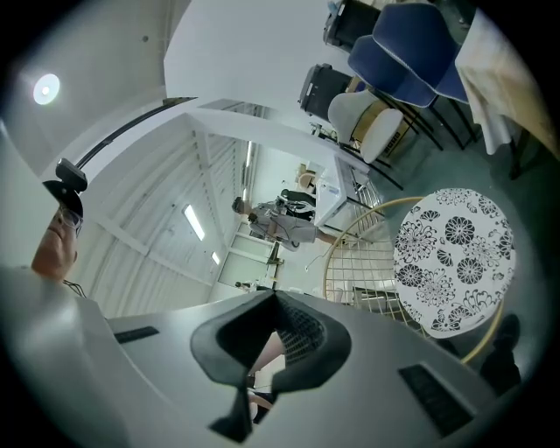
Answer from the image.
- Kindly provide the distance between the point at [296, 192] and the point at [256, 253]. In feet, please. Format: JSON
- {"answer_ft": 9.2}
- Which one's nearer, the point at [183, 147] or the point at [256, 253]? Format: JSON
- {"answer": "point at [183, 147]"}
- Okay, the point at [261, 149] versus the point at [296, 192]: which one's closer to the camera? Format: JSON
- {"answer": "point at [296, 192]"}
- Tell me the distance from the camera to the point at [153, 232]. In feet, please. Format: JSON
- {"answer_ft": 5.1}
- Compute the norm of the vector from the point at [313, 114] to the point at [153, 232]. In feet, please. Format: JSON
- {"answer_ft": 8.7}
